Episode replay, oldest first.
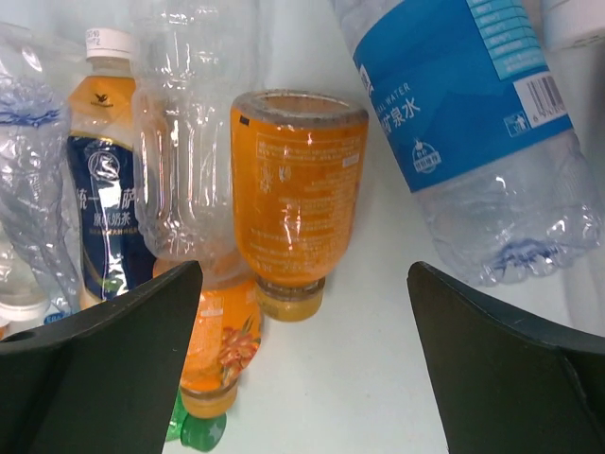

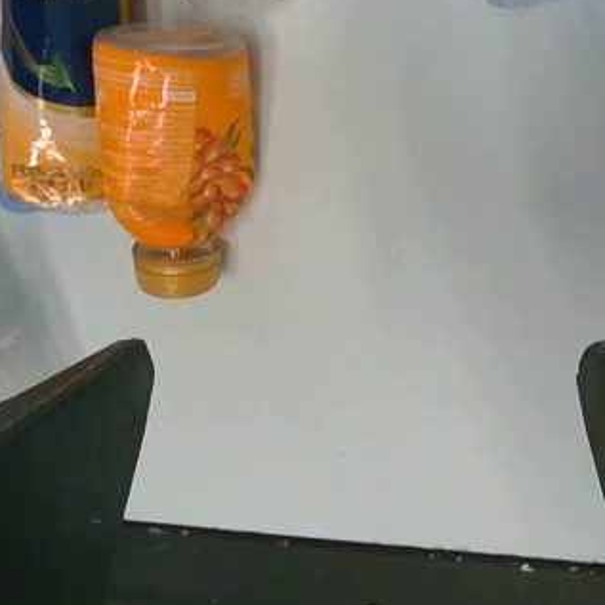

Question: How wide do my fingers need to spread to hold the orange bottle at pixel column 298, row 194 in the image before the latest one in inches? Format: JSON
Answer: {"value_in": 2.2}

